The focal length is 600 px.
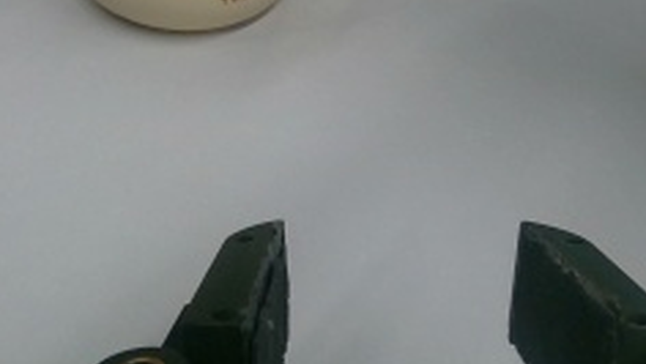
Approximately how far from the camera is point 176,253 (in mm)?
209

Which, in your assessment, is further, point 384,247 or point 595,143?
point 595,143

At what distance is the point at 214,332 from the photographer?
0.073m

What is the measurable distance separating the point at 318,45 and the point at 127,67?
8.7cm

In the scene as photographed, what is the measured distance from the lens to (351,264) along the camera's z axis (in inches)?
8.37

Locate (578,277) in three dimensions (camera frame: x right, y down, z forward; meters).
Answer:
(0.036, 0.013, 0.080)

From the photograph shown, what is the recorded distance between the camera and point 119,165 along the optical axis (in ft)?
0.756

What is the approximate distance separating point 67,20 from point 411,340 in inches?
8.23

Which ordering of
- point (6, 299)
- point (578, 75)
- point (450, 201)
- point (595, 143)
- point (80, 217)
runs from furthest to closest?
1. point (578, 75)
2. point (595, 143)
3. point (450, 201)
4. point (80, 217)
5. point (6, 299)

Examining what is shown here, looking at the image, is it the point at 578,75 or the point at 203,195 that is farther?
the point at 578,75

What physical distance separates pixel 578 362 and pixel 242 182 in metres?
0.169

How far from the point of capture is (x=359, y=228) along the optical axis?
22.3 centimetres

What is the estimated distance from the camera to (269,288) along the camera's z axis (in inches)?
3.51

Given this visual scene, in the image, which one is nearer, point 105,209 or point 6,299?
point 6,299

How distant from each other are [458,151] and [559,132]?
2.05 inches

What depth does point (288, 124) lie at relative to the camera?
253 mm

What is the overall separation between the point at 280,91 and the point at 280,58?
2.2 centimetres

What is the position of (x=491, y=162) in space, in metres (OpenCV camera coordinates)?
(0.071, -0.008, 0.250)

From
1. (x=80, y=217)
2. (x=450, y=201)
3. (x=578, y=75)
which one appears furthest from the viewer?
(x=578, y=75)

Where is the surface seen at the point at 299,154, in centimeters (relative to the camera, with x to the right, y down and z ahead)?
(-0.9, -1.1, 24.3)

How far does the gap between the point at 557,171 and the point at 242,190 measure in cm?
13.3

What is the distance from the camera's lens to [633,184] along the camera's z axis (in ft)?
0.824

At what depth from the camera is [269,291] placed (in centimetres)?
8.9
